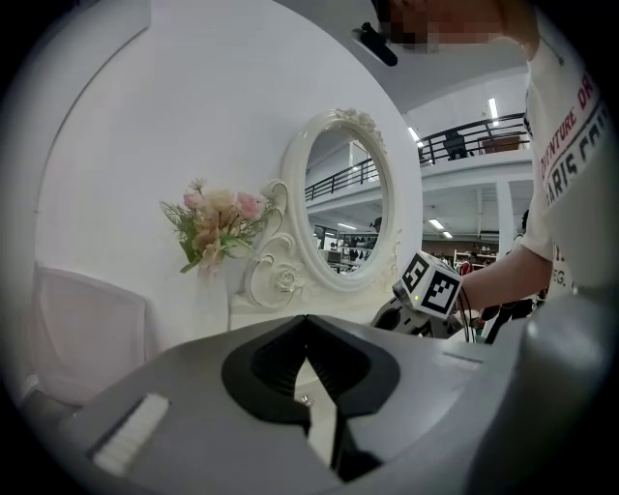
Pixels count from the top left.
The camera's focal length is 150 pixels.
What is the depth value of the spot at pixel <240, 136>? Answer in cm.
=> 31.5 centimeters.
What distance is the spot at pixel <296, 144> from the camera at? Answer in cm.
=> 35.4 centimeters.
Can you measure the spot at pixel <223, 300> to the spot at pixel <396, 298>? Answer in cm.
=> 33.3 centimeters.
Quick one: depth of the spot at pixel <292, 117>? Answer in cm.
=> 37.9 centimeters.
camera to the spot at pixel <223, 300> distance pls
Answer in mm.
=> 256 millimeters.
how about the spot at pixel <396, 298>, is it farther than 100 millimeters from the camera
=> Yes.
